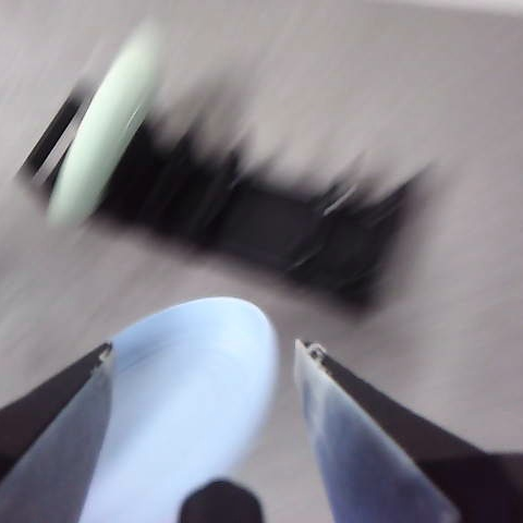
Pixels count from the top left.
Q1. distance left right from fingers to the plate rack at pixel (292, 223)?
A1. Right by 84 mm

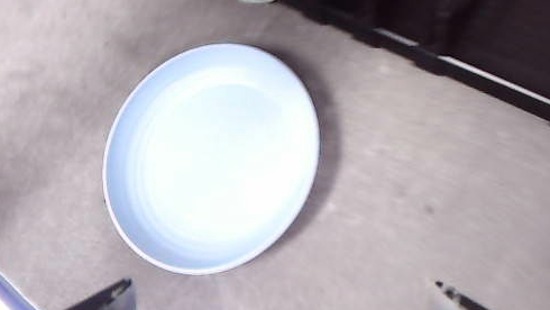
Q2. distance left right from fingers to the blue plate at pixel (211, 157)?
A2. Left by 68 mm

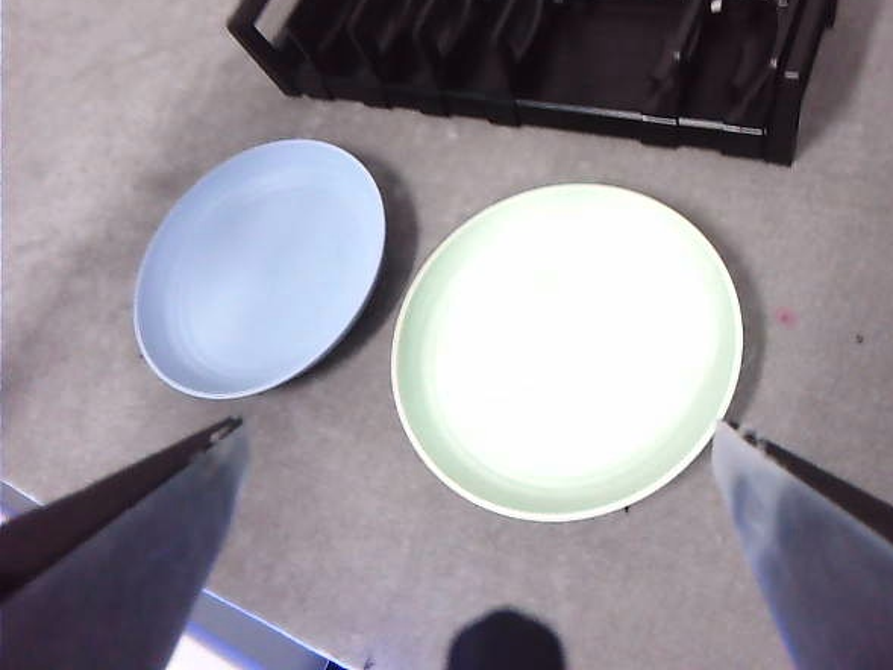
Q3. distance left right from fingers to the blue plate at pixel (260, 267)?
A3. Left by 172 mm

